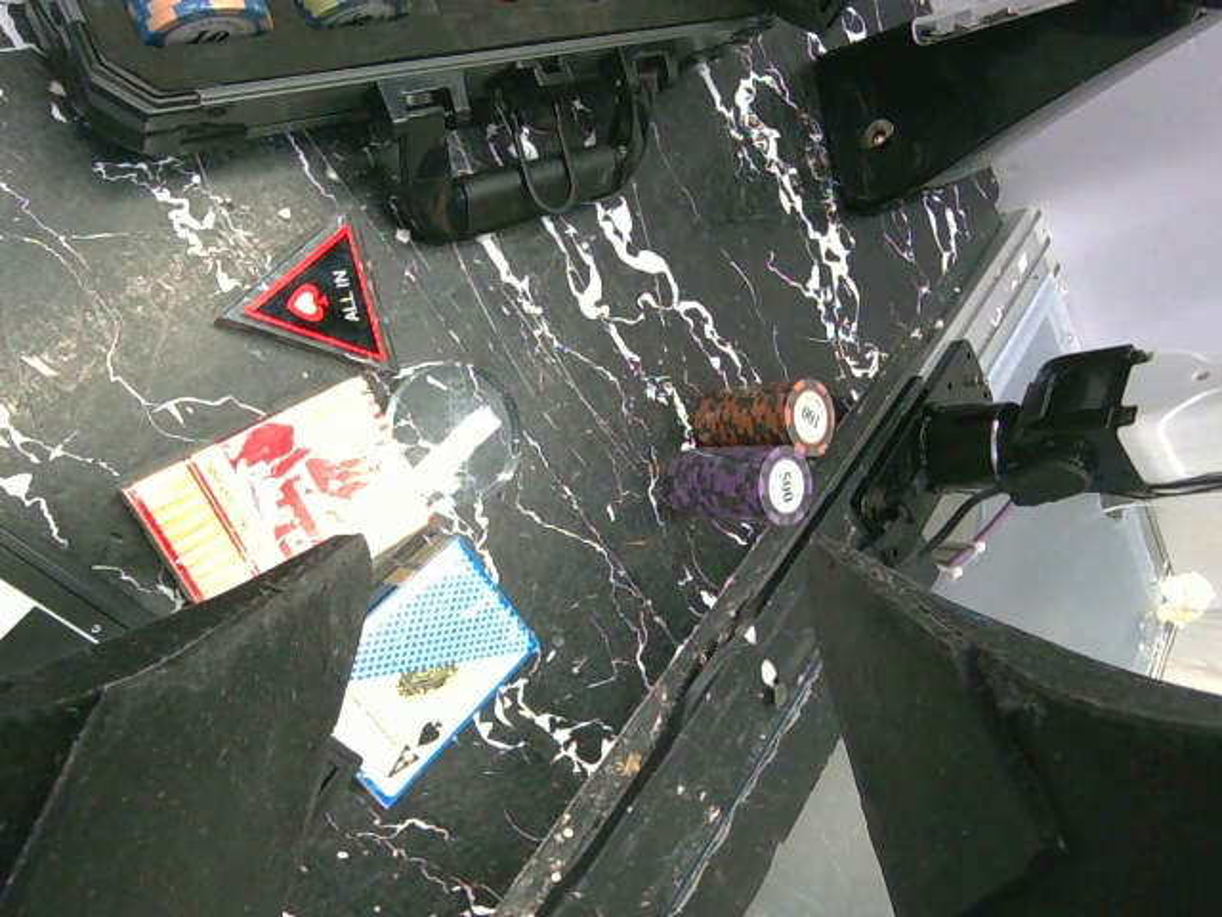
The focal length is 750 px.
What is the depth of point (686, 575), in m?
0.42
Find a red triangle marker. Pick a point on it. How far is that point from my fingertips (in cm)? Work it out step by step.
Where the fingertips would meet: at (587, 556), depth ≈ 14.9 cm
Red triangle marker: at (316, 304), depth ≈ 29.2 cm
Ahead = object depth − fingertip depth = 29.2 − 14.9 = 14.3 cm
Right of the fingertips ≈ -10.8 cm
Down from the fingertips ≈ -8.1 cm
Total distance = √(ahead² + right² + down²) = √(14.3² + (-10.8)² + (-8.1)²) = 19.7 cm
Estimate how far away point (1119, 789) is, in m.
0.06
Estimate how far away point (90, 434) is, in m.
0.25
